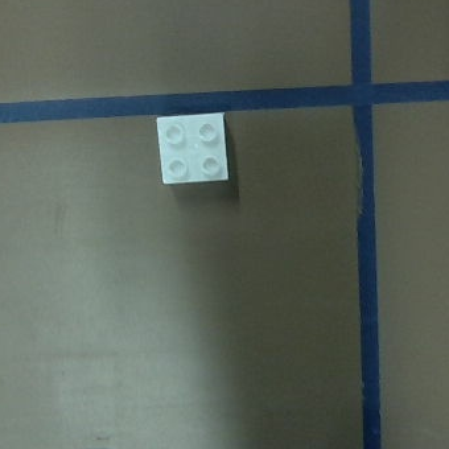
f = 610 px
Input: Can I get the width of the white block? Reply in plain English.
Output: Just about 3 cm.
